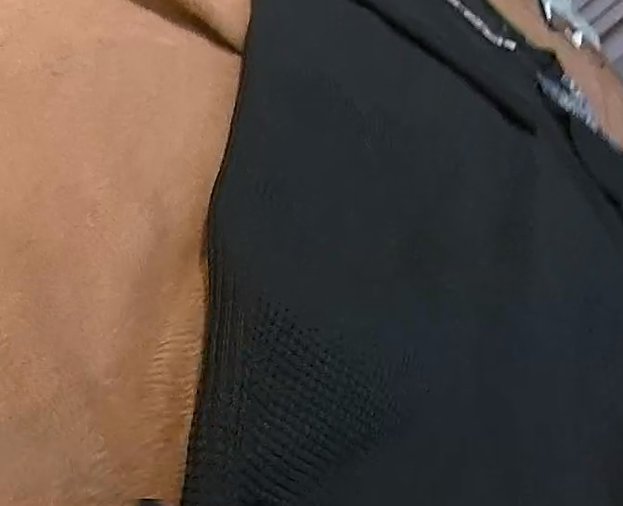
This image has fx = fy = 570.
Of the two, pixel <320, 133> and pixel <221, 236>, which one is farther back? Answer: Pixel <320, 133> is the farther one.
is pixel <584, 373> further away than 30 centimetres from cam Answer: no
Is distance camera to pixel <183, 4> smaller than 10 centimetres? Answer: no
I'd like to know the distance between pixel <221, 236> and pixel <584, 373>. I need it in cm. Answer: They're about 19.5 centimetres apart.
Could you estimate how far pixel <598, 390> is from the camera, in cm? Answer: It's roughly 25.6 centimetres from the lens.
